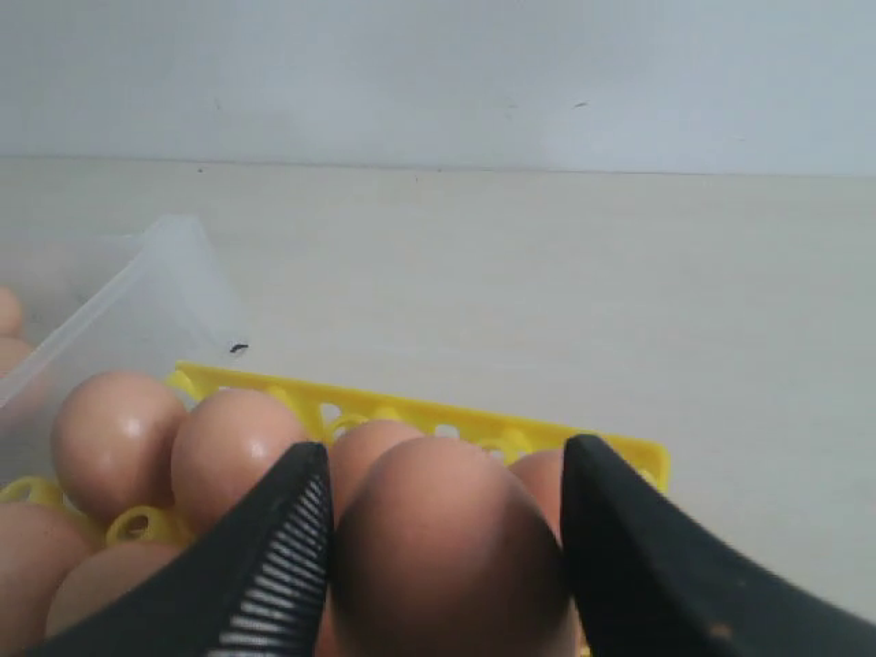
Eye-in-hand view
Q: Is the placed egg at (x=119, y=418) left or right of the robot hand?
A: left
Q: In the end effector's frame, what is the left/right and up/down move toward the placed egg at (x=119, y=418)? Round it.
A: left 10 centimeters; down 3 centimeters
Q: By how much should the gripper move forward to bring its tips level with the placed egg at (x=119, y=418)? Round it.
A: 8 centimeters
